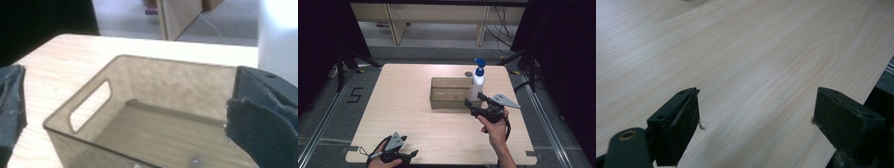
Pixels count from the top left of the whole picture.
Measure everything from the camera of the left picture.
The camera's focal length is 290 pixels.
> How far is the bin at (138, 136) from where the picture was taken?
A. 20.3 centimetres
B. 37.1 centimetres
B. 37.1 centimetres
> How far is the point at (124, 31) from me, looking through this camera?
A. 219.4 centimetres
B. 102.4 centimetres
A. 219.4 centimetres
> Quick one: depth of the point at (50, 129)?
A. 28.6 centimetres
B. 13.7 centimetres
A. 28.6 centimetres
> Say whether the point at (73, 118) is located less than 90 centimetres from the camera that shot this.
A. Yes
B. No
A. Yes
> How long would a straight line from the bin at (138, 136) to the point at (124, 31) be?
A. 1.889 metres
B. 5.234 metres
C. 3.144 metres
A. 1.889 metres
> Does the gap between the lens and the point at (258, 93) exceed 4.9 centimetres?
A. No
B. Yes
B. Yes
